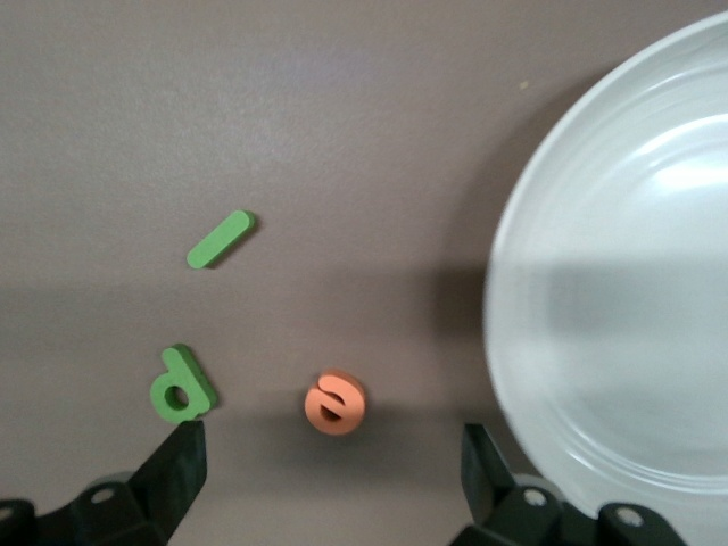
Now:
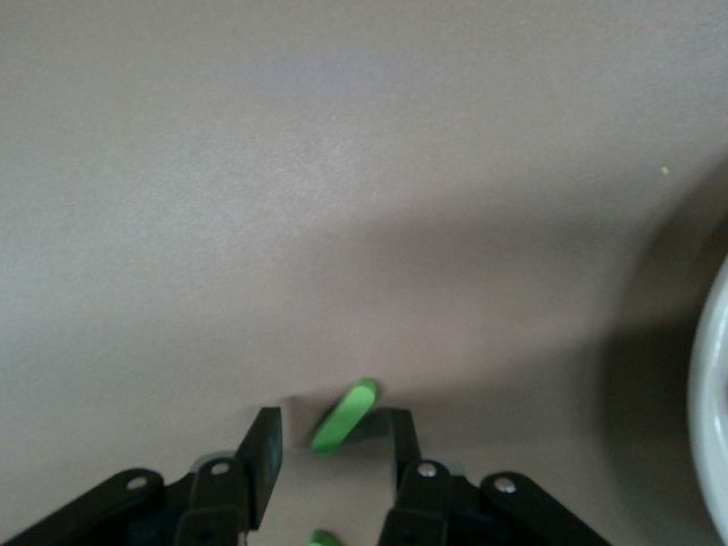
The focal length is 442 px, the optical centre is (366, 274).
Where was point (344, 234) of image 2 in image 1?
[256, 81]
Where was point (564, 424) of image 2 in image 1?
[404, 285]
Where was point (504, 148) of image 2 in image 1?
[402, 37]
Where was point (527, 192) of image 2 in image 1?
[412, 79]
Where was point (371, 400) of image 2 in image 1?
[246, 226]
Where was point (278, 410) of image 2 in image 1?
on the gripper
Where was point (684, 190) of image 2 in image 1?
[534, 105]
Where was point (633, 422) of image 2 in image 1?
[458, 293]
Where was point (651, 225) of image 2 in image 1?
[503, 129]
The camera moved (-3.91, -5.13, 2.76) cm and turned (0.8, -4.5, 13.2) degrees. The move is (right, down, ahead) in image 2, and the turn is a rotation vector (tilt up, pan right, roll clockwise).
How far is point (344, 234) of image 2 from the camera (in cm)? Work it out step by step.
Match in image 1: (256, 81)
Lens distortion: small
Corrected for the turn = (256, 81) rotated by (-0.8, 4.5, -13.2) degrees = (253, 117)
Shift in y = 117 − 234 = -117 px
Pixels from centre = 117 − 274 = -157 px
Depth = (focal length × move down − pixels from centre × move ahead) / shift = (442 × (-5.13) − (-157) × 2.76) / (-117) = (-2267.46 − (-433.32)) / (-117) = -1834.14 / (-117) = 15.7 cm
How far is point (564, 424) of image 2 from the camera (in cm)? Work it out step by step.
Match in image 1: (404, 285)
Lens distortion: small
Corrected for the turn = (404, 285) rotated by (-0.8, 4.5, -13.2) degrees = (441, 278)
Shift in y = 278 − 424 = -146 px
Pixels from centre = 278 − 274 = 4 px
Depth = (focal length × move down − pixels from centre × move ahead) / shift = (442 × (-5.13) − 4 × 2.76) / (-146) = (-2267.46 − 11.04) / (-146) = -2278.5 / (-146) = 15.6 cm
